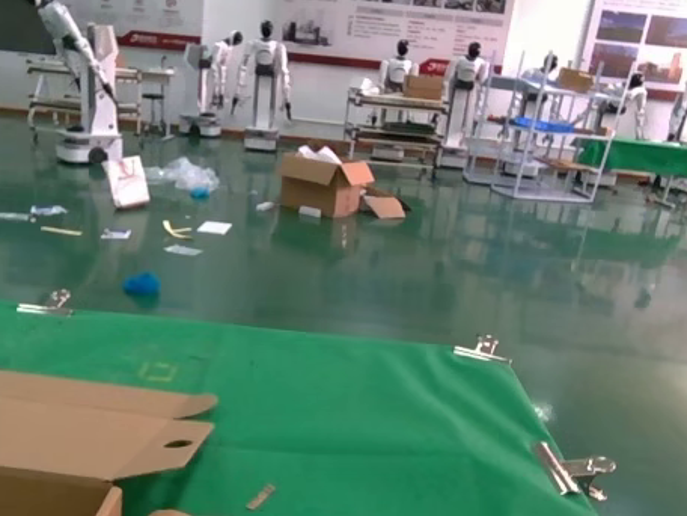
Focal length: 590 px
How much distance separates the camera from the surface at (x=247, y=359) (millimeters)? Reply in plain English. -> The camera is separated from the surface at (x=247, y=359) by 715 millimeters.
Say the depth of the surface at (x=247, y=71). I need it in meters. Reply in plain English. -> Measured from the camera, the surface at (x=247, y=71) is 7.312 meters away.
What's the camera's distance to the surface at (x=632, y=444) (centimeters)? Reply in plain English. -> In camera coordinates, the surface at (x=632, y=444) has a depth of 213.6 centimeters.
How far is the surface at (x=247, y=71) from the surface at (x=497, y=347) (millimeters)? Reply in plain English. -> From the surface at (x=247, y=71) to the surface at (x=497, y=347) it is 7035 millimeters.
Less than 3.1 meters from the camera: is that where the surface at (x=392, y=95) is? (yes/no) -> No.
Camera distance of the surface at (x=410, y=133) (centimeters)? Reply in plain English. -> From the viewpoint of this photo, the surface at (x=410, y=133) is 689.8 centimeters away.
